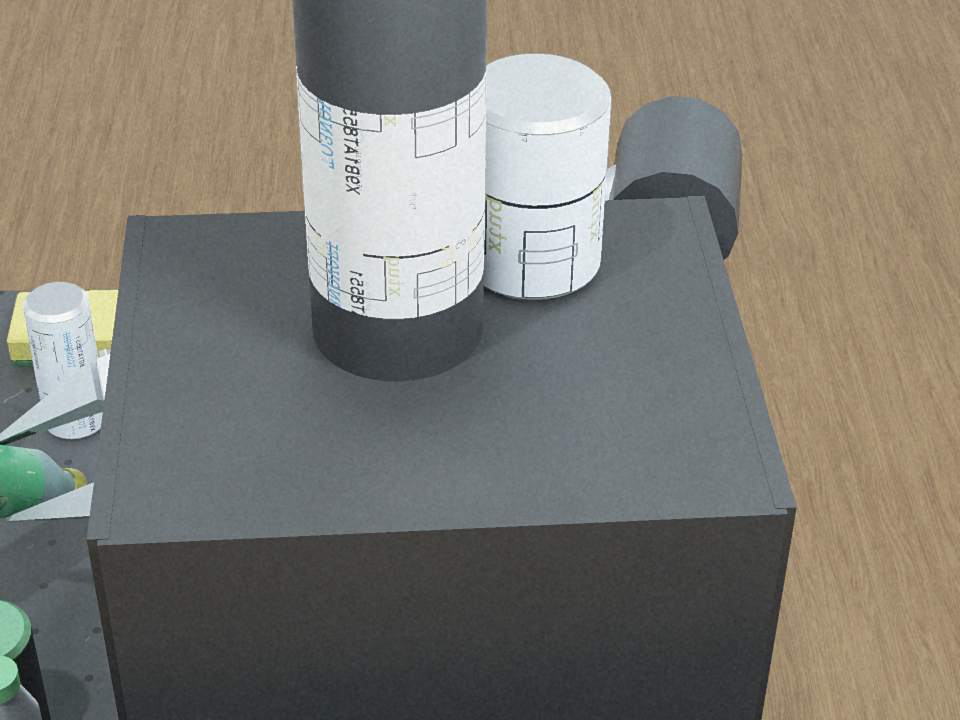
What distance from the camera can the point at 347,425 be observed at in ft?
2.924

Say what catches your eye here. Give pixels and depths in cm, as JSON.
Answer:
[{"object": "bottle", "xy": [32, 479], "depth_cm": 135.1}]

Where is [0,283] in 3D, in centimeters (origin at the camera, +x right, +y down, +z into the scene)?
(-83.3, -13.3, 319.9)

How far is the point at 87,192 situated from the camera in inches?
134.51

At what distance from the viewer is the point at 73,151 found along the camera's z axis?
138.67 inches

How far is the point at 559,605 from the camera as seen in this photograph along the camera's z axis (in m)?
0.875

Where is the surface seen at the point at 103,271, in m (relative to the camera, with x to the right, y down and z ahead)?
(-0.660, -0.155, 3.229)

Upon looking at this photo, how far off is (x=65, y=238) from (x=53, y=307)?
73.51 inches

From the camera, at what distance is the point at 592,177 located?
3.052ft

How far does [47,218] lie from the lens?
10.994ft

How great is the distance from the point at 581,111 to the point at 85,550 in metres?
0.720

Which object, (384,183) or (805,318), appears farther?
(805,318)

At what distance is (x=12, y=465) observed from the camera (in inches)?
52.50

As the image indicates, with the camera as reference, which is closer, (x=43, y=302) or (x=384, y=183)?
(x=384, y=183)

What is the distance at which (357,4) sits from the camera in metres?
0.785

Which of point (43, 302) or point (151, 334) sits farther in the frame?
point (43, 302)

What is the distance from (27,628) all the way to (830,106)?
2.721 meters

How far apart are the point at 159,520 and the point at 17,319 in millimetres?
854
